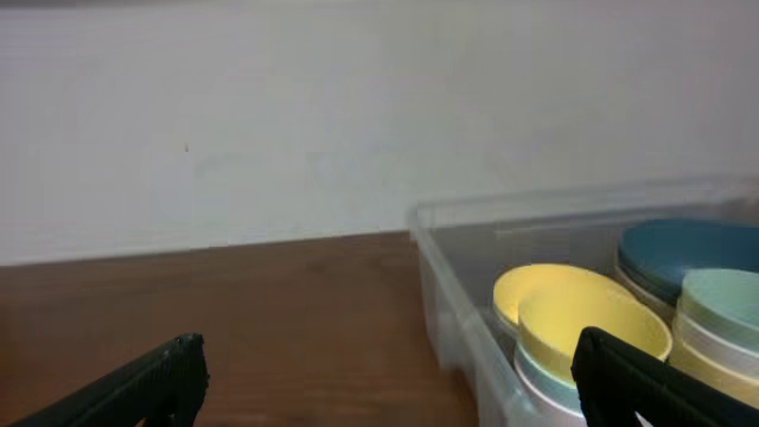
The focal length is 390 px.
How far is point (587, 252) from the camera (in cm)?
43.5
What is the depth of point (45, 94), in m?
0.523
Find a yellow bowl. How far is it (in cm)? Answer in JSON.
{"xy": [567, 308], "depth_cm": 23.9}
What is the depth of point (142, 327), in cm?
44.0
